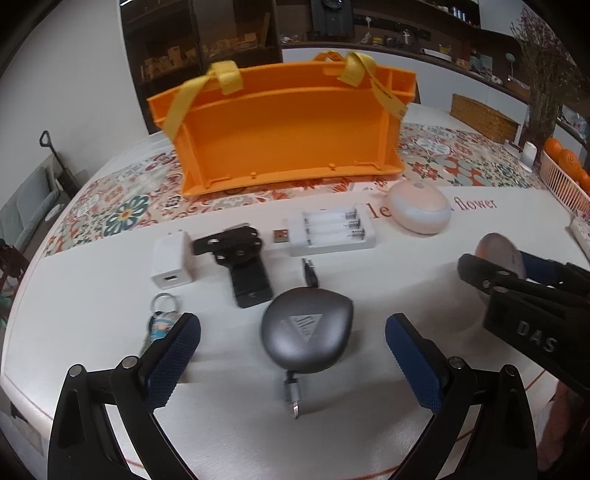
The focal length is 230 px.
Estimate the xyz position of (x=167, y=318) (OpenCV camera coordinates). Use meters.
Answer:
(-0.085, 0.046, 0.134)

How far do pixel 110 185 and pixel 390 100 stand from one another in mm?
556

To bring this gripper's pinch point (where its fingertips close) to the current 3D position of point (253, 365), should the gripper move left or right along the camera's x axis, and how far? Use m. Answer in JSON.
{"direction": "left", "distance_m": 0.026}

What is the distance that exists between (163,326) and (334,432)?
129mm

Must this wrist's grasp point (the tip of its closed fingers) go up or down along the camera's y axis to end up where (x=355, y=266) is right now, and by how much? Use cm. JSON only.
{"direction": "up", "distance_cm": 2.2}

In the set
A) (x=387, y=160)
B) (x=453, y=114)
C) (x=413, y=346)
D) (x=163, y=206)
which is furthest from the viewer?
(x=453, y=114)

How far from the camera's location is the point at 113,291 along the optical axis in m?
0.183

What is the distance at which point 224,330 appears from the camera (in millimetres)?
154

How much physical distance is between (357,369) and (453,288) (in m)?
0.108

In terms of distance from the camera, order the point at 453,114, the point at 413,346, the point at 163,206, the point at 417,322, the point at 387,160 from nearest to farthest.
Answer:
1. the point at 413,346
2. the point at 417,322
3. the point at 387,160
4. the point at 163,206
5. the point at 453,114

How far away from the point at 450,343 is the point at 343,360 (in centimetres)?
8.3

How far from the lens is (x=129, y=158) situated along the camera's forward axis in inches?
19.18

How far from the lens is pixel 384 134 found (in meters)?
0.217

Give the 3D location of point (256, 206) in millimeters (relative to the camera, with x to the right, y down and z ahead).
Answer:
(-40, -50, 248)

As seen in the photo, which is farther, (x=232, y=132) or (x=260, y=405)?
(x=232, y=132)

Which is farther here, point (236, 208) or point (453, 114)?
point (453, 114)

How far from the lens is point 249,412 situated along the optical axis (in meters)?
0.114

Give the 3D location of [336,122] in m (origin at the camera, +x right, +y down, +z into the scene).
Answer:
(0.048, -0.140, 0.216)

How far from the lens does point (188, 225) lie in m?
0.239

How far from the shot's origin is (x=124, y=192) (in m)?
0.332

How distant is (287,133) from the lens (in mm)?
224

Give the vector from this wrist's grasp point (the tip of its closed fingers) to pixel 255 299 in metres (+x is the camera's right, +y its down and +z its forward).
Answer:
(-0.026, 0.000, 0.029)

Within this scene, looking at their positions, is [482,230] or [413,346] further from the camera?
[482,230]

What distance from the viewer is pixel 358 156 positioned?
0.250m

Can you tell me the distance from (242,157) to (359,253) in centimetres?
16.8

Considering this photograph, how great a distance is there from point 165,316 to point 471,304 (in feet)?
0.783

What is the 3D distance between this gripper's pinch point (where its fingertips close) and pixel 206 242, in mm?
73
